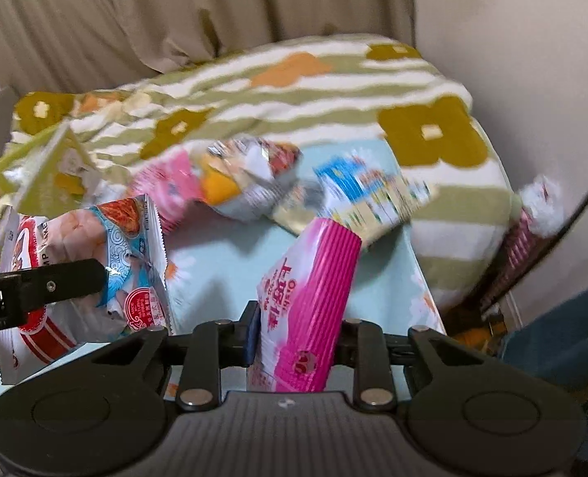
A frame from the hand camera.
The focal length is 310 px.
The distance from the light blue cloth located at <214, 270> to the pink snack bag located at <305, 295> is 8.1 inches.
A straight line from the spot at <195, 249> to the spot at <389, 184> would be 7.9 inches long.
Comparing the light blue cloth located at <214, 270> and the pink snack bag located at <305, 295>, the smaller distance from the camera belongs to the pink snack bag.
